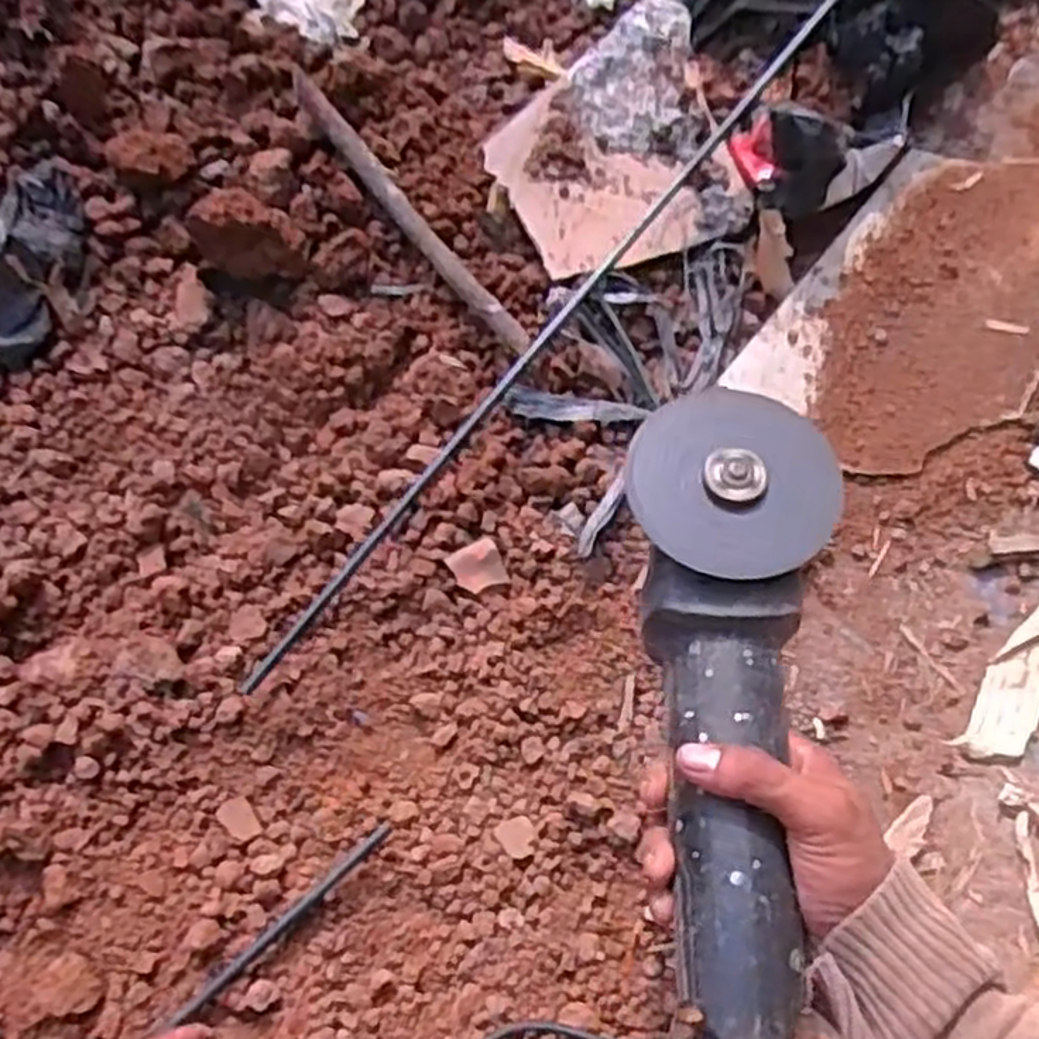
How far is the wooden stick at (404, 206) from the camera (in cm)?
71.8
